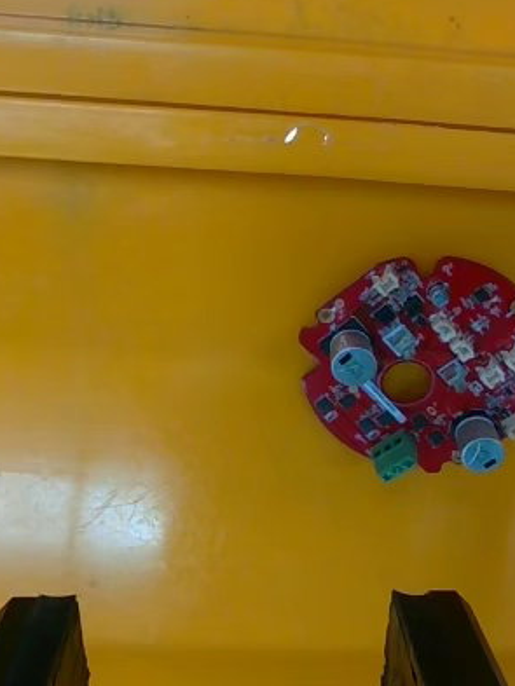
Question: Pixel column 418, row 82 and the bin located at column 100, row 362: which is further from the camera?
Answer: bin located at column 100, row 362

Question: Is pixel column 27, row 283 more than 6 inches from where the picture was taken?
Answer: Yes

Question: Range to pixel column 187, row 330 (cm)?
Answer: 26.1

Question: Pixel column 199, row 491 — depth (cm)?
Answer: 29.1

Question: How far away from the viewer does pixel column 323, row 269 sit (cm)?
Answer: 25.3

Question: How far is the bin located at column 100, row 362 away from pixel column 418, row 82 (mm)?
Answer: 157

